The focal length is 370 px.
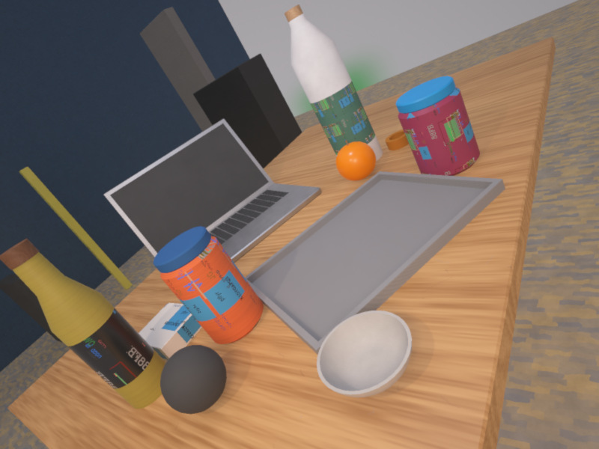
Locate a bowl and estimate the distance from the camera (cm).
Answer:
[365,354], 34.5 cm

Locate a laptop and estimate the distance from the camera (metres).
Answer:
[208,194], 0.868 metres

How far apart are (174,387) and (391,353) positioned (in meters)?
0.209

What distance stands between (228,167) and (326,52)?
36.2 cm

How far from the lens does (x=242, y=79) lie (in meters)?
1.876

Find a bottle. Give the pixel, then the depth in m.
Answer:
(328,84), 0.671 m

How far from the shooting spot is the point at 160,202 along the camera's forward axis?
83.4 centimetres

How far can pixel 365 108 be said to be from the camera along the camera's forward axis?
1.146m

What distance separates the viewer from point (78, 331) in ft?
1.307

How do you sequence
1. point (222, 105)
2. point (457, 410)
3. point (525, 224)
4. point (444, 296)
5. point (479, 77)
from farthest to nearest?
point (222, 105), point (479, 77), point (525, 224), point (444, 296), point (457, 410)

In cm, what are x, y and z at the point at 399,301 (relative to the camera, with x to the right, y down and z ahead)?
(10.3, 8.0, 38.5)

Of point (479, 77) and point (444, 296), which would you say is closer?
point (444, 296)

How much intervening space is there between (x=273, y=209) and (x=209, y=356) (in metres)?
0.420

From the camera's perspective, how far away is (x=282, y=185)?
865 millimetres

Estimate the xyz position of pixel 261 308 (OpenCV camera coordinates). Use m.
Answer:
(-0.049, 0.109, 0.484)

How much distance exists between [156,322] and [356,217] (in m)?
0.340

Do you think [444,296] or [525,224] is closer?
[444,296]

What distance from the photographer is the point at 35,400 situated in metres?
0.604

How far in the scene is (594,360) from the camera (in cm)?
91.3

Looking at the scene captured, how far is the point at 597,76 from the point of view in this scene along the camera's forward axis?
6.951 ft
